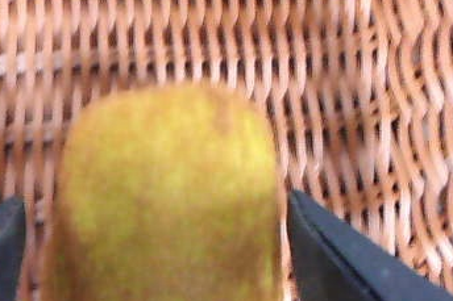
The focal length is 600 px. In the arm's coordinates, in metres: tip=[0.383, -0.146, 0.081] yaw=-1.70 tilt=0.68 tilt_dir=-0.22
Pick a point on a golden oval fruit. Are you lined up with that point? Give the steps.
Golden oval fruit: pixel (169, 237)
Where the gripper would land if lowered straight down: (163, 211)
Error right in the picture ≈ 0.001 m
Error up in the picture ≈ -0.006 m
Picture right, in the arm's axes = (cos(yaw), sin(yaw)) = (cos(-1.70), sin(-1.70)) = (-0.129, -0.992)
Picture up, in the arm's axes = (-sin(yaw), cos(yaw)) = (0.992, -0.129)
Move = error right · picture right + error up · picture up = 0.001 · (-0.129, -0.992) + (-0.006) · (0.992, -0.129) = (-0.006, 0.000) m
Target = tip + move = (0.383, -0.146) + (-0.006, 0.000) = (0.377, -0.146) m
Length of the move = √((-0.006)² + 0.000²) = 0.006 m
Lined up (within 0.02 m)? 0.006 < 0.02, so yes
